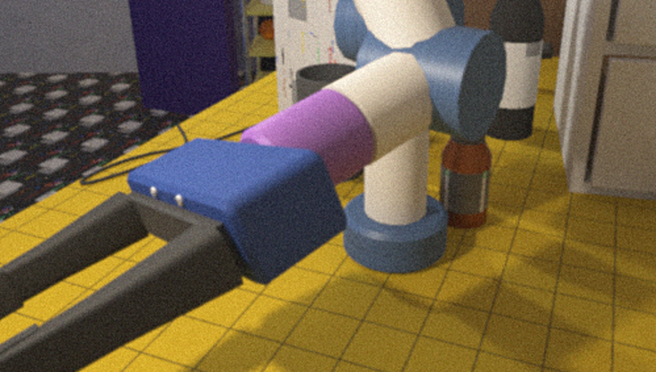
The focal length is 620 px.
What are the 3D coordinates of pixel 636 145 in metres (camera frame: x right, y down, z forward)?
(0.279, -0.037, 0.544)

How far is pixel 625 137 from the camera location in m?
0.544

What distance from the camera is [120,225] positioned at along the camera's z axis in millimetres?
325

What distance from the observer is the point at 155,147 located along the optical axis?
2.330 ft

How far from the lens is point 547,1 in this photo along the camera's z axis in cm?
108.4

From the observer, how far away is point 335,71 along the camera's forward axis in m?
0.634

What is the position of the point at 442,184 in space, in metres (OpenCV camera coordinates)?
(0.099, -0.002, 0.535)

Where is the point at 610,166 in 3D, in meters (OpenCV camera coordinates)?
(0.261, -0.018, 0.559)

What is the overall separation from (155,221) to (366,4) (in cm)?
17.0

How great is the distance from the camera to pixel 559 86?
0.757 m

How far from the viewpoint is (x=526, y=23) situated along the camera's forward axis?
644 mm

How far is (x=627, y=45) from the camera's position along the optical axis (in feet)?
1.703

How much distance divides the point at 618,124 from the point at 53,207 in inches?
20.48

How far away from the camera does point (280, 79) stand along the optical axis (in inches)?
29.97
